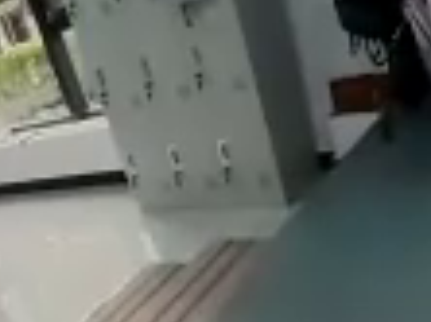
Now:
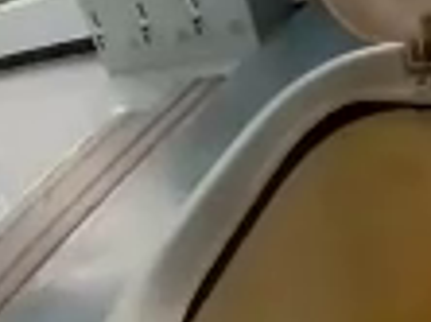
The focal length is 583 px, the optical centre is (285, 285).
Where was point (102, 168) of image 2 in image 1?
[132, 315]
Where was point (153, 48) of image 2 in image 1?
[184, 192]
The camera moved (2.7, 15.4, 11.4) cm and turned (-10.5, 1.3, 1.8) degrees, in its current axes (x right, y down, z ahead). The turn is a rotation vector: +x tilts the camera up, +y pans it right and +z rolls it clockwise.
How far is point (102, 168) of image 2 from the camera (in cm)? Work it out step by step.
In image 1: (132, 315)
Lens distortion: too large to triangulate
Estimated depth ≈ 151.4 cm
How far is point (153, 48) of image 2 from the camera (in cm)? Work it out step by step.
In image 1: (184, 192)
Lens distortion: too large to triangulate
Estimated depth ≈ 258.7 cm
